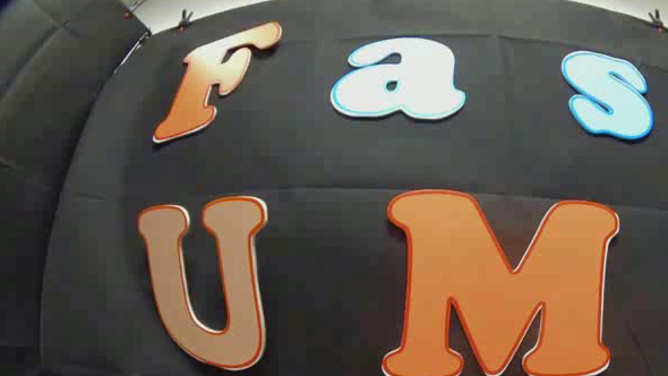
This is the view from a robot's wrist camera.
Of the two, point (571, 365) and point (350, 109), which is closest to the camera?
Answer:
point (571, 365)
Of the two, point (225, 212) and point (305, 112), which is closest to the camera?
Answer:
point (225, 212)
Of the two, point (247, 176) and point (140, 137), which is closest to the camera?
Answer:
point (247, 176)
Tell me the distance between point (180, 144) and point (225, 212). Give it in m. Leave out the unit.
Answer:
0.254
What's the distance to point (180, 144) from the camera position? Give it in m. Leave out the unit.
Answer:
0.704
